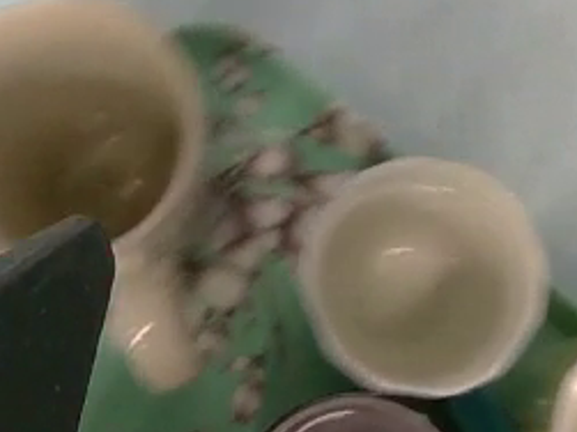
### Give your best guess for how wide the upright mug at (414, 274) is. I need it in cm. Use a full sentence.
Side to side, the width of the upright mug at (414, 274) is about 8.4 centimeters.

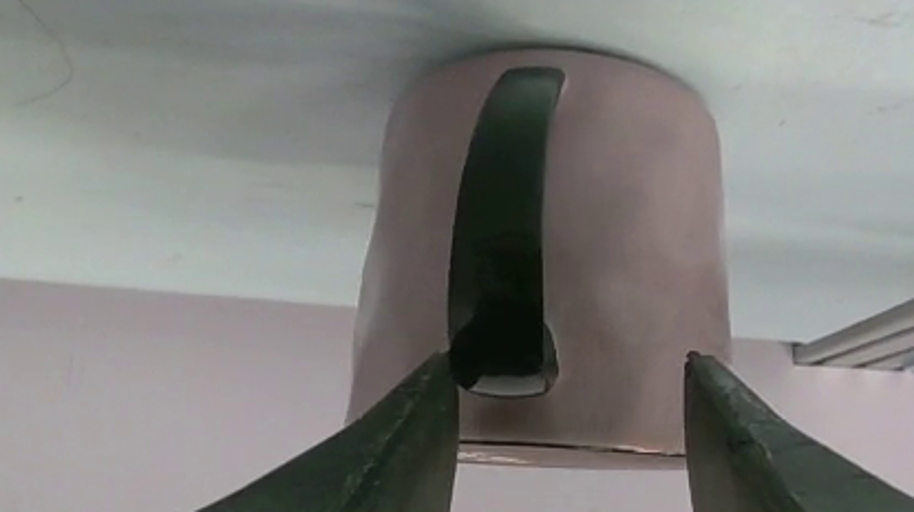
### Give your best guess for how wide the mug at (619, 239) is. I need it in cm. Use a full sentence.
Side to side, the width of the mug at (619, 239) is about 7.7 centimeters.

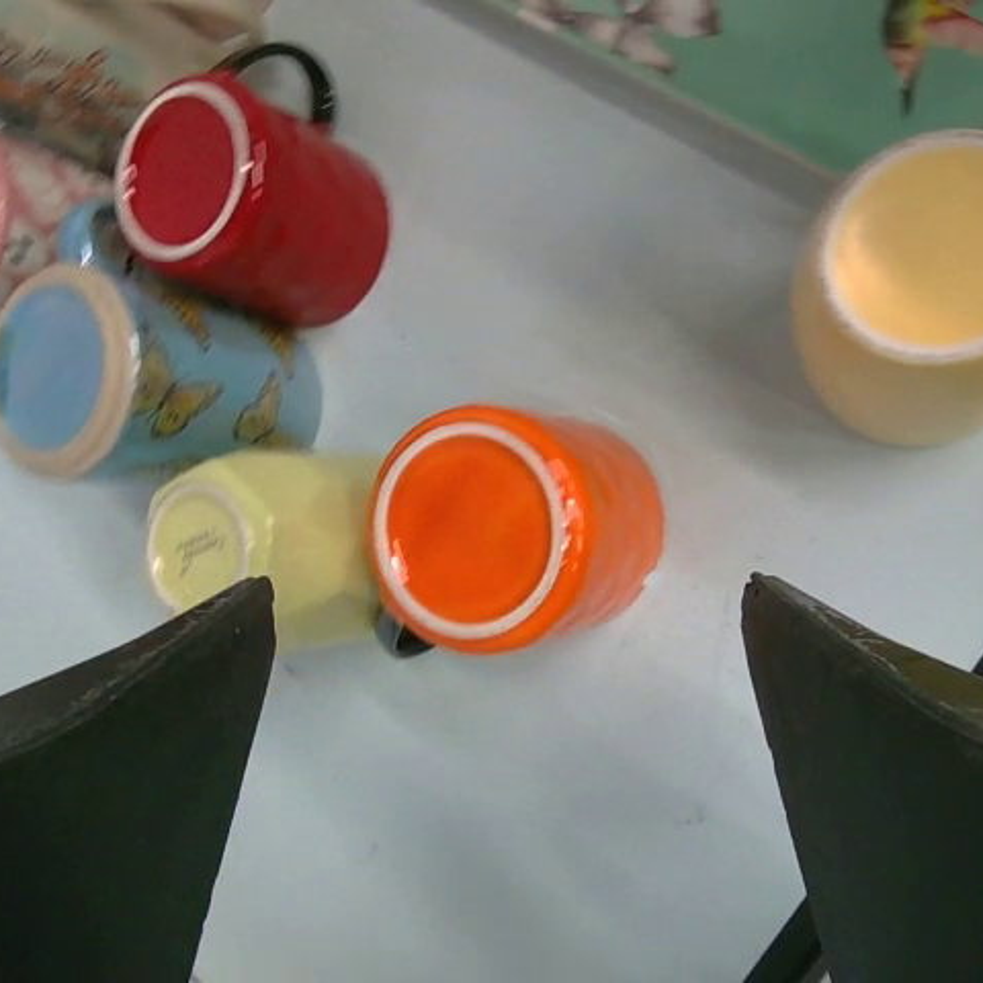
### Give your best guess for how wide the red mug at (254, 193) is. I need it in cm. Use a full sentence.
Side to side, the width of the red mug at (254, 193) is about 11.3 centimeters.

